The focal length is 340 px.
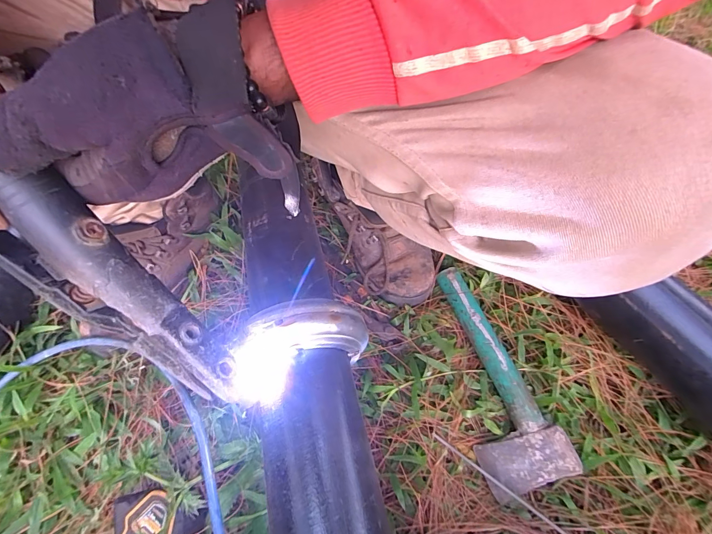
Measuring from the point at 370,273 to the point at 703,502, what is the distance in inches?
16.44

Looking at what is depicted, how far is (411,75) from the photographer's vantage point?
16.4 centimetres

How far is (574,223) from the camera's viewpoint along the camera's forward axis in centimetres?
15.9

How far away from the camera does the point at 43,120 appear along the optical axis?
158 mm

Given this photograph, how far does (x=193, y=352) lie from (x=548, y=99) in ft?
0.81

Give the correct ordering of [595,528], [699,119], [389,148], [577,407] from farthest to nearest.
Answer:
[577,407] > [595,528] > [389,148] > [699,119]

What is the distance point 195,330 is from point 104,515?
28.7 centimetres

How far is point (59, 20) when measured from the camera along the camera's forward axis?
25.7 centimetres

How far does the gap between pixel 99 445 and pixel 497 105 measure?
49.9 cm

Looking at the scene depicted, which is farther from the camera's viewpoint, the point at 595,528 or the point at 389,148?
the point at 595,528

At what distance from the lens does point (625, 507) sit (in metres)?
0.34

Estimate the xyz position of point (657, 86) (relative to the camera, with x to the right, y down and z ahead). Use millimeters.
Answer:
(123, -74, 141)

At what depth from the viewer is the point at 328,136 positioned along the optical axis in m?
0.27

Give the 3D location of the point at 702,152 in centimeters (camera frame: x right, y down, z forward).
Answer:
(13.3, -4.4, 13.2)

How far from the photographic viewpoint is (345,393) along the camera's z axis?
293 millimetres

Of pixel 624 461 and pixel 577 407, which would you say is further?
pixel 577 407

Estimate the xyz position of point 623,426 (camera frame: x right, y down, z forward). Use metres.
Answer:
(0.294, 0.176, 0.380)

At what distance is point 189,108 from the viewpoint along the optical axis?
0.17 metres

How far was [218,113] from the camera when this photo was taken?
0.17 m

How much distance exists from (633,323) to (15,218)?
1.713 feet

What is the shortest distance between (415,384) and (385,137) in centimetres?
28.6

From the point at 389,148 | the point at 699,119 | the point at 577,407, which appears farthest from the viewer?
the point at 577,407

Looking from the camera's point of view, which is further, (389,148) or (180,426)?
(180,426)
